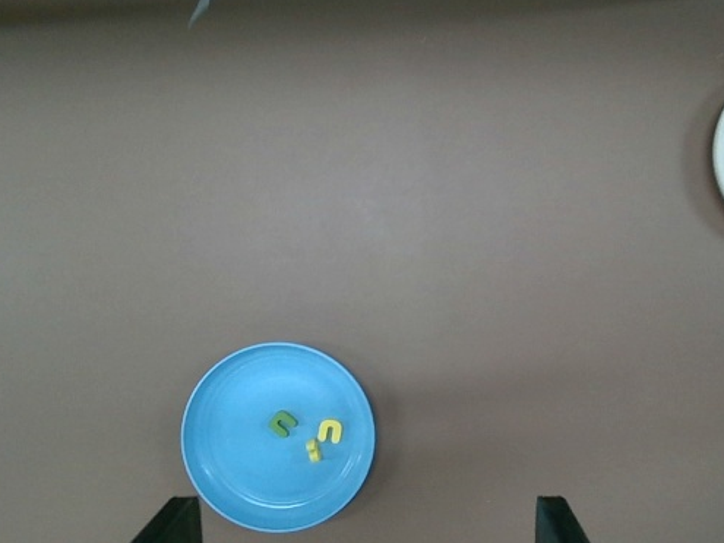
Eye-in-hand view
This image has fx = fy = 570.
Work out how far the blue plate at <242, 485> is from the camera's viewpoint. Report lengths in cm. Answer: 60.1 cm.
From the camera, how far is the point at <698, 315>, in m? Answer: 0.599 m.
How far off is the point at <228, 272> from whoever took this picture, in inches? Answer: 24.2 in.
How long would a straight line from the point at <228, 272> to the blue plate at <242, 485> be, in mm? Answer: 225 mm.
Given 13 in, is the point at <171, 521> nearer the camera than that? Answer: Yes.
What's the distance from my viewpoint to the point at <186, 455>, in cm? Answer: 58.8 cm.
